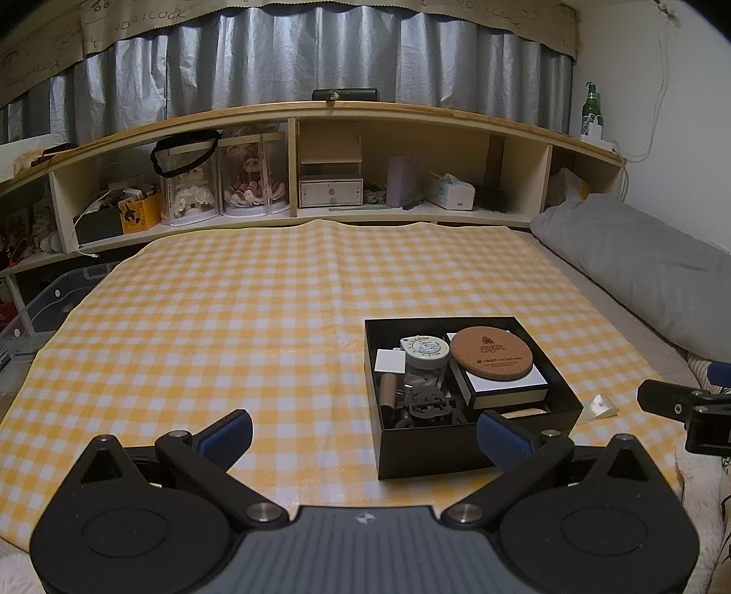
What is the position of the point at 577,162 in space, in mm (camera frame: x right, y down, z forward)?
(819, -660, 1003)

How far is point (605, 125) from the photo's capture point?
81.9cm

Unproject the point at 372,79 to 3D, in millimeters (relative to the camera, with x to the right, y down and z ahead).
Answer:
(25, -800, 858)

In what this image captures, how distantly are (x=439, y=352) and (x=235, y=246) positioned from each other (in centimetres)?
51.8

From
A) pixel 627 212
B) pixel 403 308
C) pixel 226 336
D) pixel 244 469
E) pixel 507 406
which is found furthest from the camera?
pixel 627 212

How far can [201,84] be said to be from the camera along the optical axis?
78.1cm

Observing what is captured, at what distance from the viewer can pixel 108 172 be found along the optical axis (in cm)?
79.4

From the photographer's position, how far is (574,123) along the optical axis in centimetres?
97.7

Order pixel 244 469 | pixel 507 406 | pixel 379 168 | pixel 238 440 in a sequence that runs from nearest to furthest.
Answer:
pixel 238 440, pixel 244 469, pixel 507 406, pixel 379 168

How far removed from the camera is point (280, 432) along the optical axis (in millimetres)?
332

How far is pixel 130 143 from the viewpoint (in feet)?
1.91

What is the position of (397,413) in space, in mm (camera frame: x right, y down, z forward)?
(31, 74, 311)

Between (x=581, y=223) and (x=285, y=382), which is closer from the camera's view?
(x=285, y=382)

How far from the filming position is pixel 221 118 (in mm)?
611

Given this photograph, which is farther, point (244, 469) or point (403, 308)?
point (403, 308)

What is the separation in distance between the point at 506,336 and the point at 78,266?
3.551 feet

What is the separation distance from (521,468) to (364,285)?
53.0cm

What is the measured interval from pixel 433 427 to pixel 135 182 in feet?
3.38

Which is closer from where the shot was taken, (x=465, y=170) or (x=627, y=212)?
(x=627, y=212)

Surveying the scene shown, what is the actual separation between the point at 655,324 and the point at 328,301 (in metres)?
0.65

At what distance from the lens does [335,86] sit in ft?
2.82

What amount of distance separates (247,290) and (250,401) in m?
0.25

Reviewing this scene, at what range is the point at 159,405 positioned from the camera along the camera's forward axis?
339 mm
